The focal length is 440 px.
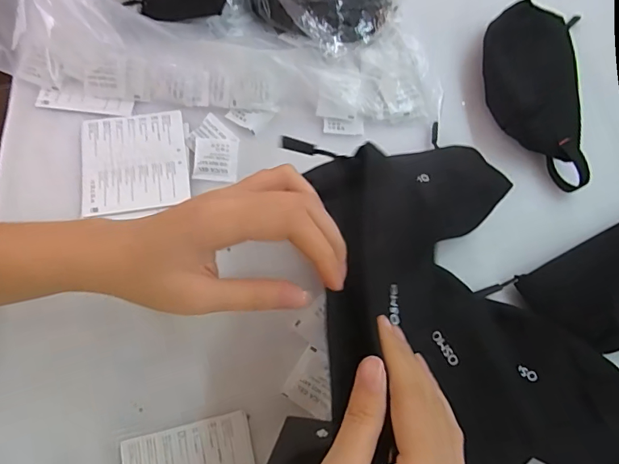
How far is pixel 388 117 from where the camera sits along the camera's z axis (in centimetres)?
43.4

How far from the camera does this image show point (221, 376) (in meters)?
0.335

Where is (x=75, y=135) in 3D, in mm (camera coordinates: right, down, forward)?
(-218, -90, 405)

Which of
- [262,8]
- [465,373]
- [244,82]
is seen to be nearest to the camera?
[465,373]

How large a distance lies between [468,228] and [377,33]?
0.221 m

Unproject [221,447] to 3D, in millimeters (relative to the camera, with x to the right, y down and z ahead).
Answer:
(-64, 157, 321)

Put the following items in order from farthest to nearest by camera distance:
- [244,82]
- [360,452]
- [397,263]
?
[244,82] > [397,263] > [360,452]

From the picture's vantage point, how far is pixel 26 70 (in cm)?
40.9

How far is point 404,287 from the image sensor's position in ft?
0.952

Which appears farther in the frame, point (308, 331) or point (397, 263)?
point (308, 331)

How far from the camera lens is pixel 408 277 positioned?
296mm

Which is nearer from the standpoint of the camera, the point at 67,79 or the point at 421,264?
the point at 421,264

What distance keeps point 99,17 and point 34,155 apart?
0.136 meters

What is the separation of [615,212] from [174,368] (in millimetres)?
417

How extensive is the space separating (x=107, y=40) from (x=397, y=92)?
269mm

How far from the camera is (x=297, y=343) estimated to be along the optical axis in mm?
350

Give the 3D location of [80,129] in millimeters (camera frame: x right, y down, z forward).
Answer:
(-212, -95, 403)

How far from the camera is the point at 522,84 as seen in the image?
0.436 meters

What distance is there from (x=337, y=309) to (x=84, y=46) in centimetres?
33.9

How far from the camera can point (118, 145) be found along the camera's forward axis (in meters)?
0.401

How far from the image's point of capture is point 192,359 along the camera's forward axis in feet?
1.096

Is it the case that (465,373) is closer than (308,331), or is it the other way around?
(465,373)

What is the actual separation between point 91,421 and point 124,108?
0.905ft
